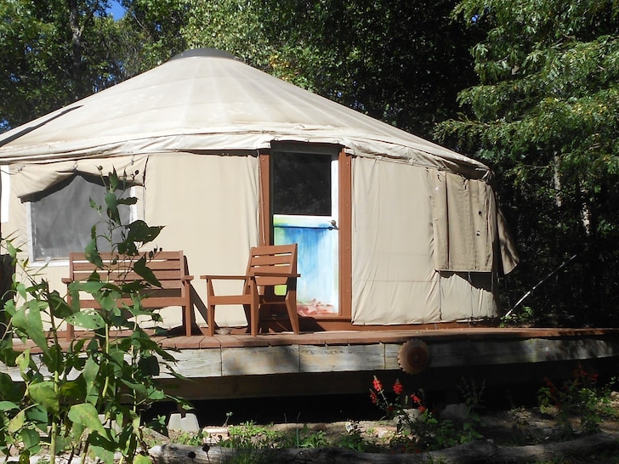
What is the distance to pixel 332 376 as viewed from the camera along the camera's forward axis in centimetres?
454

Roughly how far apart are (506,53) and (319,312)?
11.7 feet

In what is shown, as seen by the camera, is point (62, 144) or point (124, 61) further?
point (124, 61)

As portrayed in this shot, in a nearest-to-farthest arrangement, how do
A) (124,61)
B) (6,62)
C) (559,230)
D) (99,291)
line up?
(99,291) < (559,230) < (6,62) < (124,61)

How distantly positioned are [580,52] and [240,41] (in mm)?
8282

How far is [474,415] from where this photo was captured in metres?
4.33

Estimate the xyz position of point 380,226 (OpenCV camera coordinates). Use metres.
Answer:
(0.58, -0.04, 5.94)

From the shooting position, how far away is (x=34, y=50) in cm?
1500

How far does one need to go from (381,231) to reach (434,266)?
64cm

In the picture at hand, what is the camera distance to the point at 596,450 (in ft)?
12.6

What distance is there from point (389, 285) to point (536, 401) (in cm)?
145

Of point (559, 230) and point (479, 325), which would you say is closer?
point (479, 325)

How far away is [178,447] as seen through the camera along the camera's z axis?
344cm

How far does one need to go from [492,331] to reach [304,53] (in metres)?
6.99

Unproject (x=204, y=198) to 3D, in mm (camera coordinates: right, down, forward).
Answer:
(-818, -258, 5484)

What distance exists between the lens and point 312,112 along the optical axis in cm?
632

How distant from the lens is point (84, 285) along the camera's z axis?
152 cm

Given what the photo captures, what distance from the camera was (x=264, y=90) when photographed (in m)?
6.80

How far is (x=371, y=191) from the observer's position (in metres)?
5.94

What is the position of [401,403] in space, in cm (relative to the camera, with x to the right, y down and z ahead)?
(61, 114, 468)

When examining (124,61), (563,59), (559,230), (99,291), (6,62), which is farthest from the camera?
(124,61)

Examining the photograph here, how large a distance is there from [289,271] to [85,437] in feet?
9.60

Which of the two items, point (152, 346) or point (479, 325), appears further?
point (479, 325)
